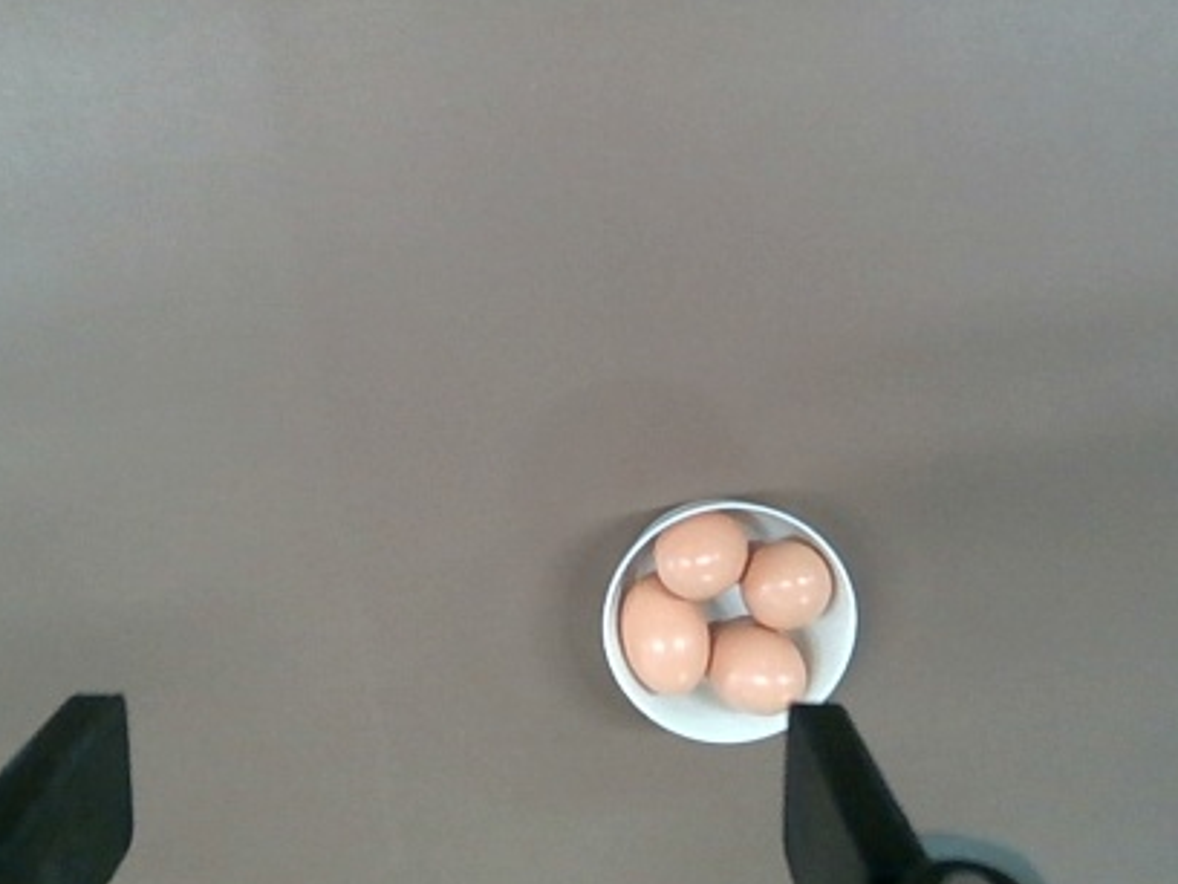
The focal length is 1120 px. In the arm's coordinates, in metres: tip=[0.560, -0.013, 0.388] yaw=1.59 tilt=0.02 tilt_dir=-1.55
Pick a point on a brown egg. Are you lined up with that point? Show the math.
Brown egg: at (755, 674)
Spot straight below the gripper: (525, 350)
Gap right in the picture ≈ 0.104 m
Gap up in the picture ≈ -0.146 m
Picture right, in the arm's axes = (cos(yaw), sin(yaw)) = (cos(1.59), sin(1.59)) = (-0.019, 1.000)
Picture up, in the arm's axes = (-sin(yaw), cos(yaw)) = (-1.000, -0.019)
Move = gap right × picture right + gap up × picture up = 0.104 × (-0.019, 1.000) + (-0.146) × (-1.000, -0.019) = (0.144, 0.107) m
Target = tip + move = (0.560, -0.013) + (0.144, 0.107) = (0.704, 0.094) m
Distance to move = √(0.144² + 0.107²) = 0.179 m
Lined up (within 0.02 m)? 0.179 ≥ 0.02, so no
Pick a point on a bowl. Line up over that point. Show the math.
Bowl: at (697, 717)
Spot straight below the gripper: (525, 350)
Gap right in the picture ≈ 0.080 m
Gap up in the picture ≈ -0.173 m
Picture right, in the arm's axes = (cos(yaw), sin(yaw)) = (cos(1.59), sin(1.59)) = (-0.019, 1.000)
Picture up, in the arm's axes = (-sin(yaw), cos(yaw)) = (-1.000, -0.019)
Move = gap right × picture right + gap up × picture up = 0.080 × (-0.019, 1.000) + (-0.173) × (-1.000, -0.019) = (0.171, 0.083) m
Target = tip + move = (0.560, -0.013) + (0.171, 0.083) = (0.731, 0.070) m
Distance to move = √(0.171² + 0.083²) = 0.190 m
Lined up already (within 0.02 m)? 0.190 ≥ 0.02, so no
